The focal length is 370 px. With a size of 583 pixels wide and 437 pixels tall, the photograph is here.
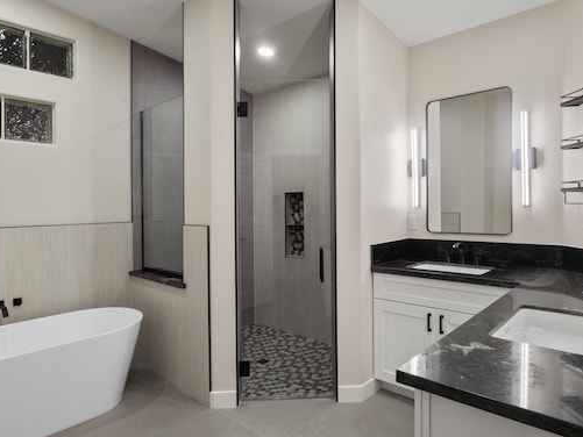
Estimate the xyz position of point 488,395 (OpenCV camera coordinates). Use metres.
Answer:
(0.45, 0.40, 0.80)

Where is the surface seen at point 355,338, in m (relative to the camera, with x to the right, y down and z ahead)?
(0.46, 0.86, 2.57)

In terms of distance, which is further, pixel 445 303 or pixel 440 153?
pixel 440 153

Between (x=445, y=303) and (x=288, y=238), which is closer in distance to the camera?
(x=445, y=303)

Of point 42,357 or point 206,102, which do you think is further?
point 206,102

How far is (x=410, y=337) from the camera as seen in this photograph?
2499 mm

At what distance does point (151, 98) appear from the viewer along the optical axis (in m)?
3.40

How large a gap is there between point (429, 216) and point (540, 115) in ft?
3.46

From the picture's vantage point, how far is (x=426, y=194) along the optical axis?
121 inches

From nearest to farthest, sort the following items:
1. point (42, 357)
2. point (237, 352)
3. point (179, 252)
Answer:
point (42, 357) → point (237, 352) → point (179, 252)

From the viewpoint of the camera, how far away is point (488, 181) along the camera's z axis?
9.13 feet

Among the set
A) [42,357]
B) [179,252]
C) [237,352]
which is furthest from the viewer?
[179,252]

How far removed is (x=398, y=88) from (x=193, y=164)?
179cm

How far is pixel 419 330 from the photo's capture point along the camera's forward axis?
2.46 metres

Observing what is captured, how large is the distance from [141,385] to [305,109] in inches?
96.2

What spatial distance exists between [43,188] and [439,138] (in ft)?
10.2

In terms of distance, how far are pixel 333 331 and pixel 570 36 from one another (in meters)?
2.52

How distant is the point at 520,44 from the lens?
8.71ft

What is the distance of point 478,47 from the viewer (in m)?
2.85

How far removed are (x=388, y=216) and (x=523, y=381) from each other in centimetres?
209

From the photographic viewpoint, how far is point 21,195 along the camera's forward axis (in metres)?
2.65

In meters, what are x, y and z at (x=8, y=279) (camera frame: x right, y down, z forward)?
(-1.96, 0.43, 2.59)

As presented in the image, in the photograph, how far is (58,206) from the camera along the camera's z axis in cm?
285
